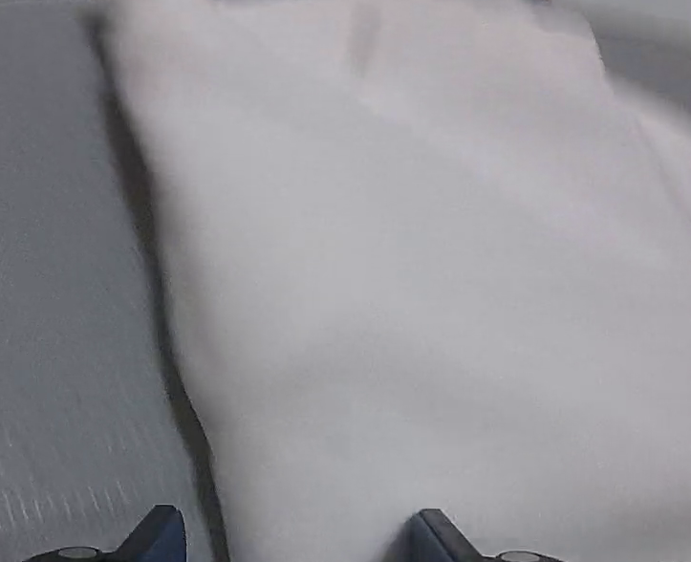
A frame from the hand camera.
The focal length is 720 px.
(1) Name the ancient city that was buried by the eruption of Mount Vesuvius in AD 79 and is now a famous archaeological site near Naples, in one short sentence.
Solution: The city was Pompeii.
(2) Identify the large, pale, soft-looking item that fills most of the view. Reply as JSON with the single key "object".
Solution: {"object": "cloth"}
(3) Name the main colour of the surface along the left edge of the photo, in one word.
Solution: Grey
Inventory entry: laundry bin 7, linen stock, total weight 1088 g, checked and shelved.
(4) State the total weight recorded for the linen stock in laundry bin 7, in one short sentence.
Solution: The recorded total weight is 1088 g.
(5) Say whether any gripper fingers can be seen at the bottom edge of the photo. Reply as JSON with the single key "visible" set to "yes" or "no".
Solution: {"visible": "yes"}
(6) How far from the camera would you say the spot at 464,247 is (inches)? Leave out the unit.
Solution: 8.7
